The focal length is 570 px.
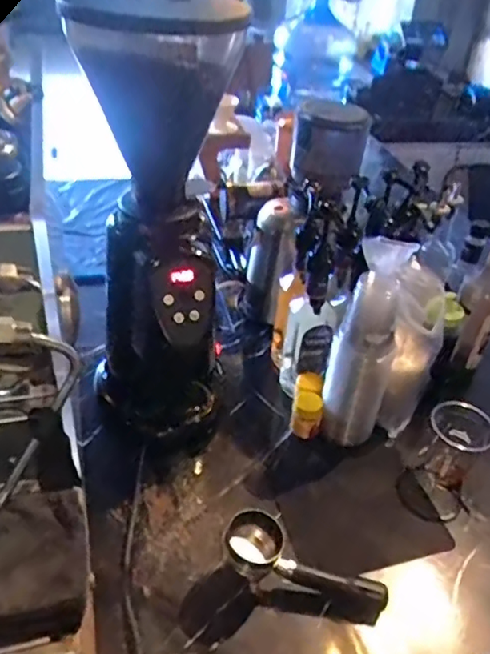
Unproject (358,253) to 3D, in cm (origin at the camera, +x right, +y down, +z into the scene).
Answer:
(16.8, -10.9, 84.8)

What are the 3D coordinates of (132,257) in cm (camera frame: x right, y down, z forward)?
(-14.5, -9.0, 74.5)

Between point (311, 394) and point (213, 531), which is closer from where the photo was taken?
point (213, 531)

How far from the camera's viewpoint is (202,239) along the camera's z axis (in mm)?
787

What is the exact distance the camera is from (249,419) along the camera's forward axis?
3.169 ft

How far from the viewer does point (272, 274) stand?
1.058 meters

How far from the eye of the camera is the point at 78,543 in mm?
565

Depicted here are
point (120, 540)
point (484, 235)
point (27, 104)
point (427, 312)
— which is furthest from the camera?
point (484, 235)

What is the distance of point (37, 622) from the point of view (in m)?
0.516

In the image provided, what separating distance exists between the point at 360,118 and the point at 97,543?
2.498 ft

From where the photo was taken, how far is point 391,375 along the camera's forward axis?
0.885 meters

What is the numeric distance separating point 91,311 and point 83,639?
2.299ft

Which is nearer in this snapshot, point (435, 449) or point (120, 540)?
point (120, 540)

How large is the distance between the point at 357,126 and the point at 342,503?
585mm

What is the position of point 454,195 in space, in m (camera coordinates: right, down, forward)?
(0.355, -0.223, 0.964)

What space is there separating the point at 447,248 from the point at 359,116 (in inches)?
11.28

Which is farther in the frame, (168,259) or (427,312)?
(427,312)

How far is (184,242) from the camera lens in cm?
74.6

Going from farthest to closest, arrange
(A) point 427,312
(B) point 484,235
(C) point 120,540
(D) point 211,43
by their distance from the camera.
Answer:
(B) point 484,235 → (A) point 427,312 → (C) point 120,540 → (D) point 211,43

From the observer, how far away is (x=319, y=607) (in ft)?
2.304

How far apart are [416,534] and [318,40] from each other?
182.2 cm

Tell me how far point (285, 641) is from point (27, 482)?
33.7cm

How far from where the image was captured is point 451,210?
37.98 inches
